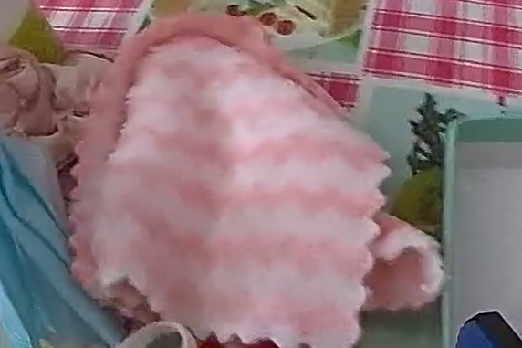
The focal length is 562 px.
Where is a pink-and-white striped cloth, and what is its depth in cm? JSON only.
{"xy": [236, 182], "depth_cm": 19.3}
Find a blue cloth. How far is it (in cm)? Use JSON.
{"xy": [17, 237], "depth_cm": 16.1}
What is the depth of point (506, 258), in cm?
17.8
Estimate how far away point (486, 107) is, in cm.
21.6
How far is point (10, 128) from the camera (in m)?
0.214
